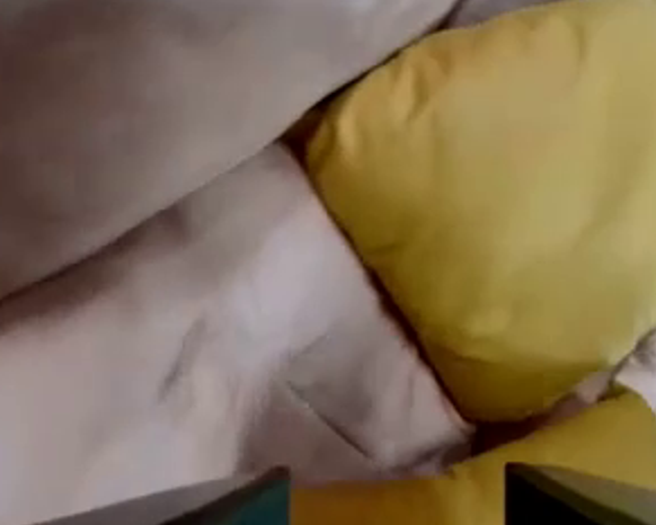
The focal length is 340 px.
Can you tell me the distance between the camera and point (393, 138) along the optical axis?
19.5cm

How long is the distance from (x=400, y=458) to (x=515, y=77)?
12.58 inches

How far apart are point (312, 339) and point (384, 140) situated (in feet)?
0.471

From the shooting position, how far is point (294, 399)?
0.769ft

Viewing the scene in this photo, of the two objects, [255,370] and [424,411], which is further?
[424,411]

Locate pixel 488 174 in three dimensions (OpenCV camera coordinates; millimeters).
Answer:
(97, -57, 193)

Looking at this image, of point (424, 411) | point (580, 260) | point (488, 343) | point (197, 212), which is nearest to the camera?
point (197, 212)

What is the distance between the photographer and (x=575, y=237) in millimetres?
199

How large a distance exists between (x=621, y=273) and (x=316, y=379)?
255mm

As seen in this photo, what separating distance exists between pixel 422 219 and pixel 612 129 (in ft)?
0.485

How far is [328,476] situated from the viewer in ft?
0.764

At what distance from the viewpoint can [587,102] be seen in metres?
0.173

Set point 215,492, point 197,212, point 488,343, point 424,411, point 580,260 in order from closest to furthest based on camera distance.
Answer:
point 215,492, point 197,212, point 580,260, point 488,343, point 424,411

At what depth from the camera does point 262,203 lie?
20.3cm

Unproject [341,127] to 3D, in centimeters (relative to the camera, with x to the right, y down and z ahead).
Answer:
(0.6, -8.0, 19.8)

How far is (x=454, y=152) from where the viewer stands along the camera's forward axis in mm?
192

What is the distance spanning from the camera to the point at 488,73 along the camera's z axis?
18.3cm

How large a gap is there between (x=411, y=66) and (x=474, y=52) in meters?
0.044

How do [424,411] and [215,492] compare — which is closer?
[215,492]

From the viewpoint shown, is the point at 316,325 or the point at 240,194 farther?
the point at 316,325

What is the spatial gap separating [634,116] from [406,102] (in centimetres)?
16.3

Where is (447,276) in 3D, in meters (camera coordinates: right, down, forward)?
(0.082, 0.009, 0.225)

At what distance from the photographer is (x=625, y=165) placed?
18.0 cm
